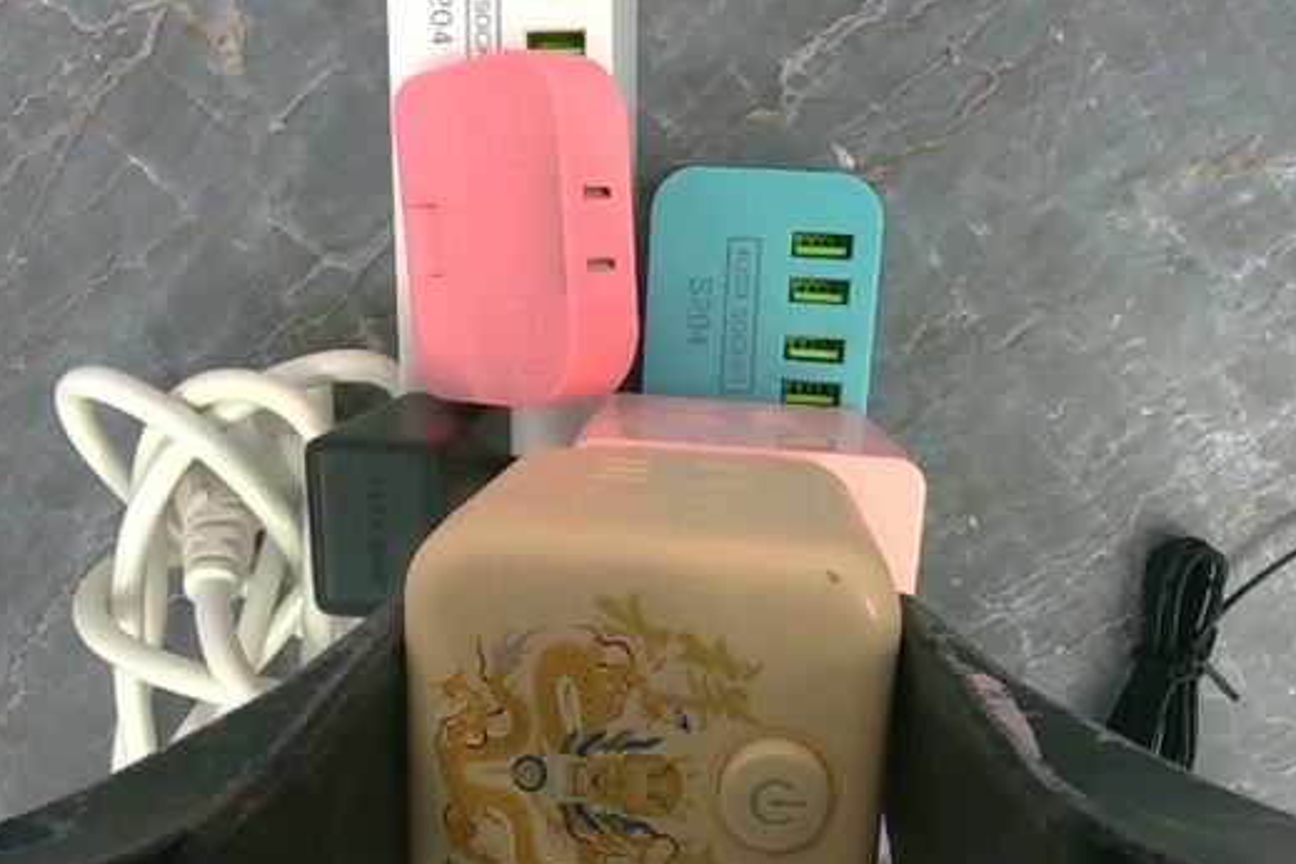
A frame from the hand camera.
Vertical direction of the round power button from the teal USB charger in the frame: down
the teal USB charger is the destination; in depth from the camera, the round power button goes farther
